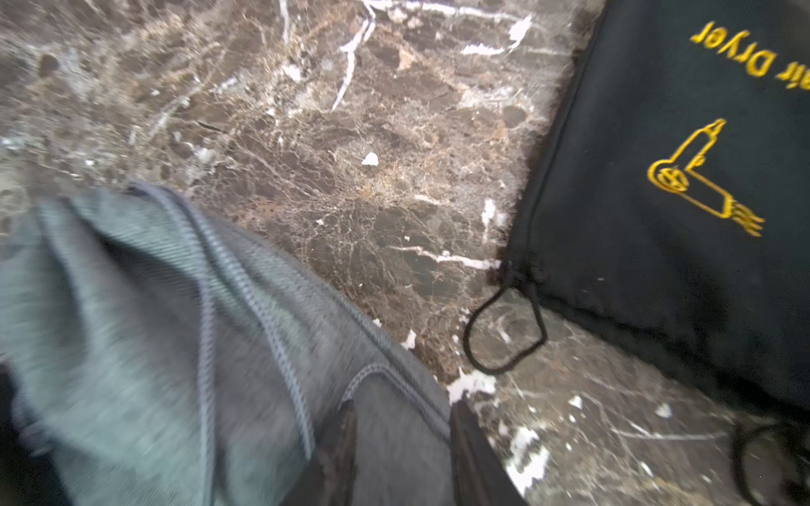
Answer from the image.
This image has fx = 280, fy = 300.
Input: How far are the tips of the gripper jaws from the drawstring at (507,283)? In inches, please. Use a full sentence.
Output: The gap from the gripper tips to the drawstring at (507,283) is around 4.1 inches.
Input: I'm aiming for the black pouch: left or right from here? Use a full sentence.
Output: In the photo, the black pouch is found to the right of the gripper.
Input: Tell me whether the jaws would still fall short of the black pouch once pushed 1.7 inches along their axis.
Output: yes
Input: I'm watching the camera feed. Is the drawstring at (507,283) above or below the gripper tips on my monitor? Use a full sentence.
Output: In the picture, the drawstring at (507,283) is above the gripper tips.
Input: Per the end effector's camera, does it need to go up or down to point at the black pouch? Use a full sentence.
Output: The gripper, to aim squarely at the black pouch, must move in the image up.
